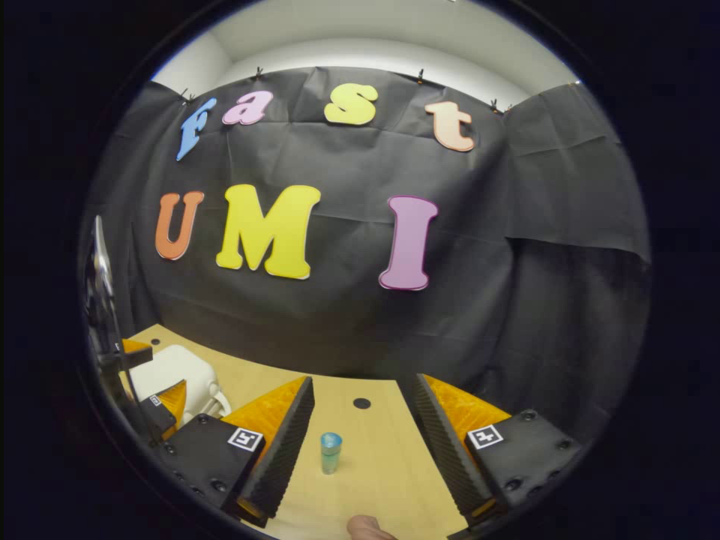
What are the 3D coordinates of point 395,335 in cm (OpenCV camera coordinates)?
(11.9, 24.3, 78.0)

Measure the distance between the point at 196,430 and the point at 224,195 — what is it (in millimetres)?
825

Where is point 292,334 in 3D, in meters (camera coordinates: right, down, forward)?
(-0.223, 0.239, 0.767)

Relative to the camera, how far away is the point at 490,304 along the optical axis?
2.604 feet

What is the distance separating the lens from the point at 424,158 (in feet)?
2.339

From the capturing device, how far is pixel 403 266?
735 mm

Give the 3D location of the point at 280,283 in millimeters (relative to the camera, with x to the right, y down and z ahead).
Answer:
(-244, 44, 726)

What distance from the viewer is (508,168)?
0.763 metres

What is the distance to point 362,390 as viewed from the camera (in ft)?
2.352

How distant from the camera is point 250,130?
2.175 feet

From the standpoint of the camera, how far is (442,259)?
759 millimetres

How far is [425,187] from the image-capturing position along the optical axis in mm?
718

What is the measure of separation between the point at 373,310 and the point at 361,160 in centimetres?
53.9

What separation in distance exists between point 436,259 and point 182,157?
3.392 feet

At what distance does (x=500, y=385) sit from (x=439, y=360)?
0.323 metres

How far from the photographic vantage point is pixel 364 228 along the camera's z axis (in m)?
0.716

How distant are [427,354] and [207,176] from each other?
1054 millimetres

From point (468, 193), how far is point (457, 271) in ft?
1.005
